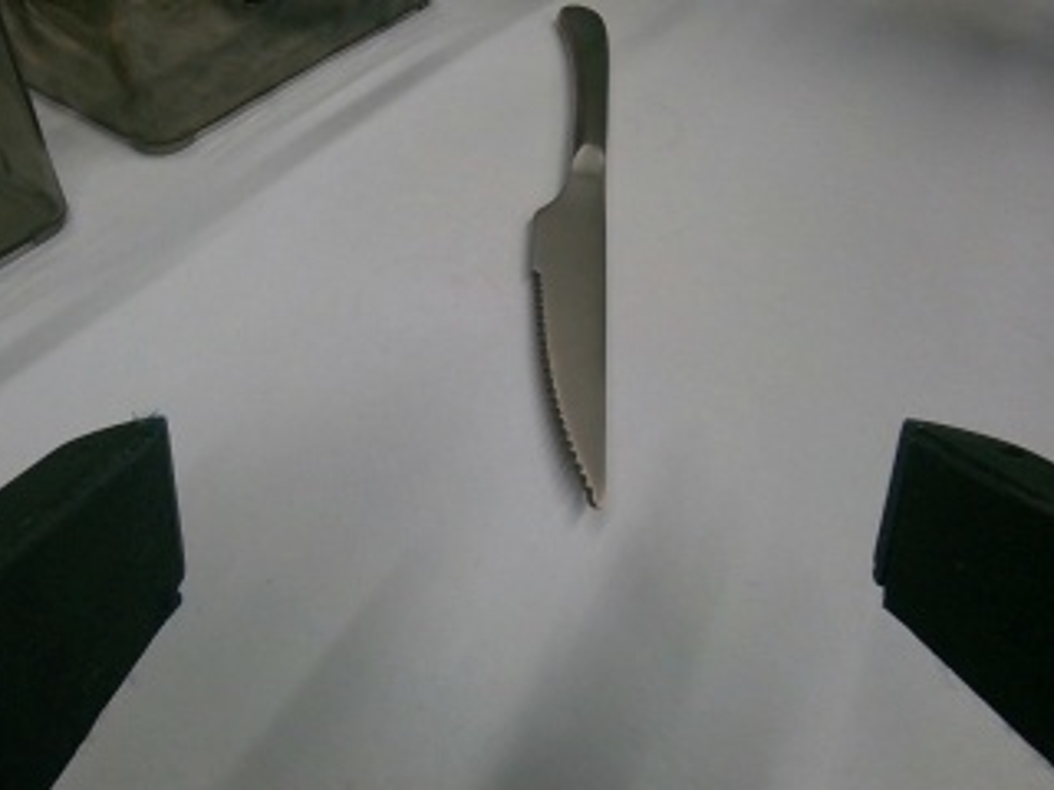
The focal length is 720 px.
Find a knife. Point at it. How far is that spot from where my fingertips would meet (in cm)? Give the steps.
Where the fingertips would meet: pixel (525, 442), depth ≈ 11.4 cm
Knife: pixel (568, 222), depth ≈ 21.0 cm
Ahead = object depth - fingertip depth = 21.0 - 11.4 = 9.6 cm
Right of the fingertips ≈ 2.1 cm
Down from the fingertips ≈ -5.8 cm
Total distance = √(ahead² + right² + down²) = √(9.6² + 2.1² + (-5.8)²) = 11.4 cm
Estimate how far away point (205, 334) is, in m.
0.17
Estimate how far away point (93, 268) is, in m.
0.18
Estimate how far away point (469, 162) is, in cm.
22.7
